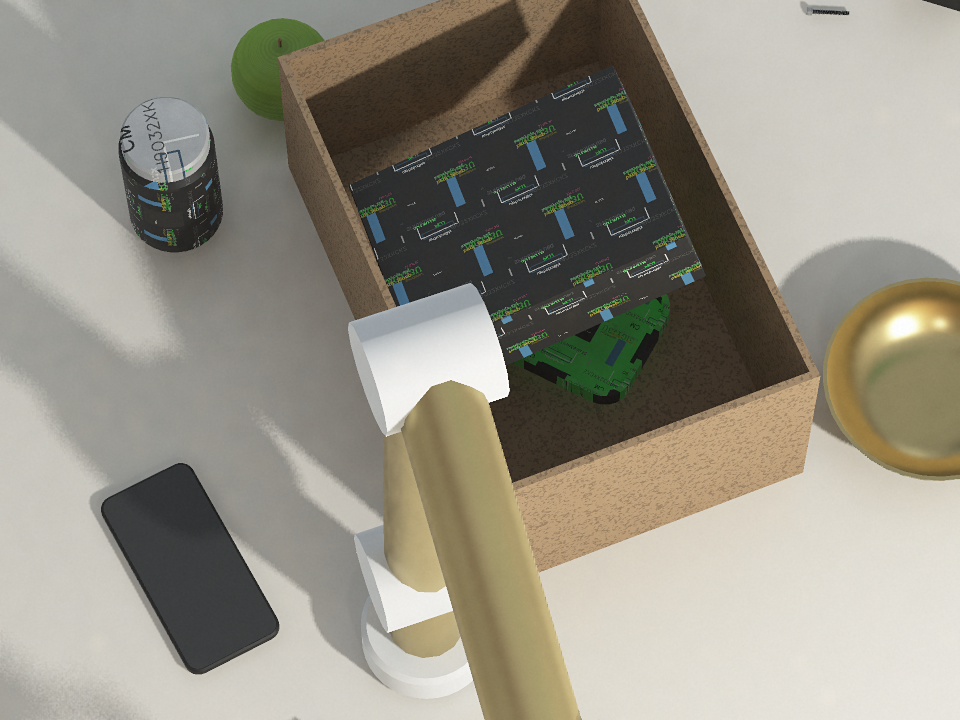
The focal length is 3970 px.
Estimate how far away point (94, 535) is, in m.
2.899
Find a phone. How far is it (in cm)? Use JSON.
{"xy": [190, 568], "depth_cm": 287.9}
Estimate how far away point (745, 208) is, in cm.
301.1
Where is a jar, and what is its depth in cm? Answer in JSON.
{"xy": [170, 174], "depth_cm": 288.3}
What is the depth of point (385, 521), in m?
2.629
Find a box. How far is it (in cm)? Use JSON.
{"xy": [534, 217], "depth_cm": 279.5}
